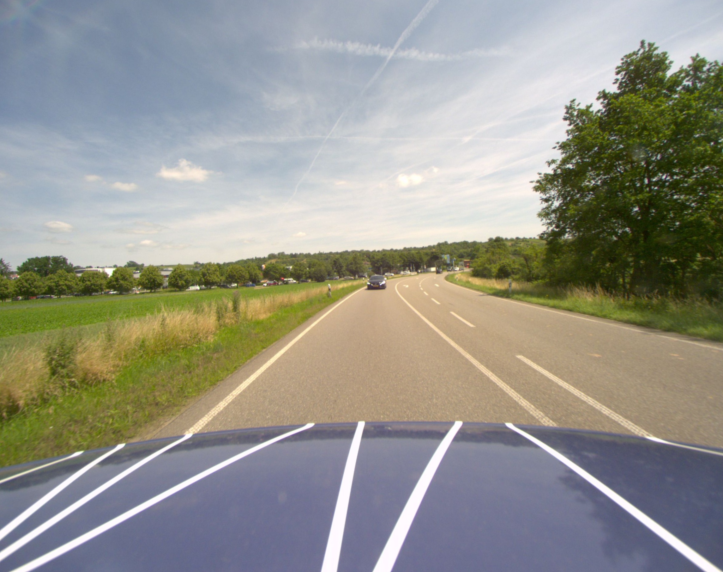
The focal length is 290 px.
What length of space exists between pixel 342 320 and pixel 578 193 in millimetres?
17446

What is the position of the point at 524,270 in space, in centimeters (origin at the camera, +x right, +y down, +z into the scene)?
(1769, -165, 3110)

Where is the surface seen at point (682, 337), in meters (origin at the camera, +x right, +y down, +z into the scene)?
(7.22, 1.15, 6.49)

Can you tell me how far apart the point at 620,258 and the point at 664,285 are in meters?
5.40

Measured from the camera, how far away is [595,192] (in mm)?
17103

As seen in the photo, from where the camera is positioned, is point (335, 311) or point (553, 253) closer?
point (335, 311)

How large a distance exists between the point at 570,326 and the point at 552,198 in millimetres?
14947

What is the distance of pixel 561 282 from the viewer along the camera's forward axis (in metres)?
24.7

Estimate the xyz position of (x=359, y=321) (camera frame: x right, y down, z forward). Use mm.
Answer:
(-61, 1249, 10319)

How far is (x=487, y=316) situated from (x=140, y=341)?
1014 cm

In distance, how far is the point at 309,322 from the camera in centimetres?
1058

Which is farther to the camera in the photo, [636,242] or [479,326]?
[636,242]

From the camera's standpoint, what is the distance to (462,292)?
2252 centimetres

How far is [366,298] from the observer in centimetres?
1968

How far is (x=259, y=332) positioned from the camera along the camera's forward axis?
28.2 ft

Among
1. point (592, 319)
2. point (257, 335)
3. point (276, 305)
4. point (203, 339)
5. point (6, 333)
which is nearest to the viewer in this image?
point (203, 339)

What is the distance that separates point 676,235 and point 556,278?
38.7 feet

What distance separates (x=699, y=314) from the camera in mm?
7605

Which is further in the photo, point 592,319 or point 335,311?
point 335,311

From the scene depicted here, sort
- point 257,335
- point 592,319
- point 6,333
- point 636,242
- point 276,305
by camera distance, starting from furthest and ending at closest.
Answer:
point 6,333
point 636,242
point 276,305
point 592,319
point 257,335

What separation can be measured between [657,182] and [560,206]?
4845 millimetres

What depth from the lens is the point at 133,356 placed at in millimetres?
5493

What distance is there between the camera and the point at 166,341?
5739mm
